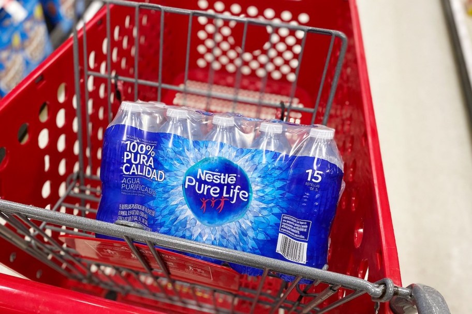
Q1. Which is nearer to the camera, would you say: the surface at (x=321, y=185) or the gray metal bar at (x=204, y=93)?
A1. the surface at (x=321, y=185)

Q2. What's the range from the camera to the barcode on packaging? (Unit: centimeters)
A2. roughly 66.5 cm

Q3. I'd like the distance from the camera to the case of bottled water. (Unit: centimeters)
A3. roughly 69.0 cm

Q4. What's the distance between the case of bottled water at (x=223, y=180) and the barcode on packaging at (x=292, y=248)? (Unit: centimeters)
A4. roughly 12.9 cm

